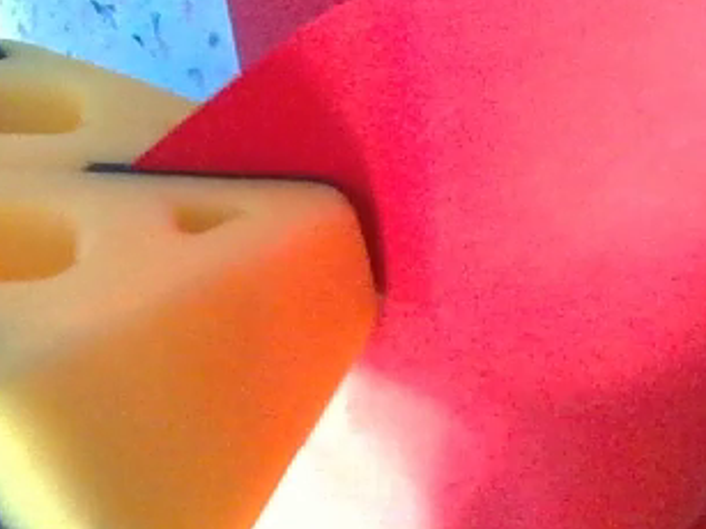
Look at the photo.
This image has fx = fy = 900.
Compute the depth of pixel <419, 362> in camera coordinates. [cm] 8.0 cm
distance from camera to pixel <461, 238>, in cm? 7.2 cm
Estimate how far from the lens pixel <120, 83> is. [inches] 3.4 in
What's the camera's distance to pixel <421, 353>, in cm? 7.9 cm
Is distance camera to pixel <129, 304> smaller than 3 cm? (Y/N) N
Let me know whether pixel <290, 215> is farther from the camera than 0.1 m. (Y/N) N
